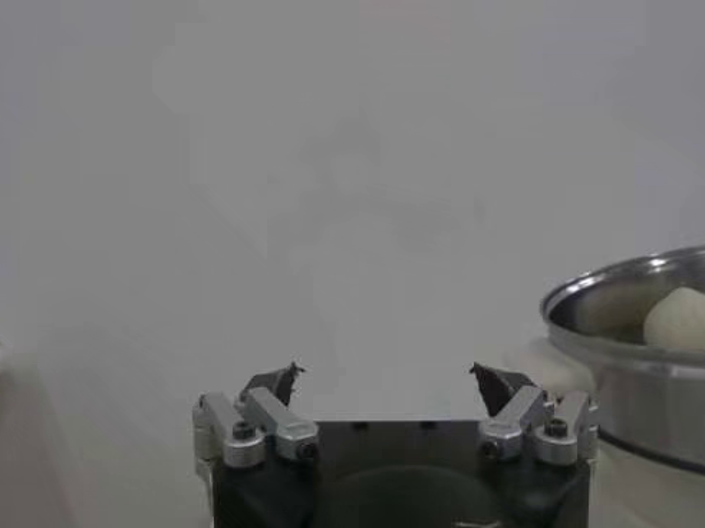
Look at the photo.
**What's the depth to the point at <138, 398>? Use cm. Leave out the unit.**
65.5

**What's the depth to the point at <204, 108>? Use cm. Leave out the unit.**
60.6

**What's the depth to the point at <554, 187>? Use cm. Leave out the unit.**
63.1

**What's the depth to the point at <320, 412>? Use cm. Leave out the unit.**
67.3

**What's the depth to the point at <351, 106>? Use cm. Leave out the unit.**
61.2

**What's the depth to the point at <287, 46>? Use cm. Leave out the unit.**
60.0

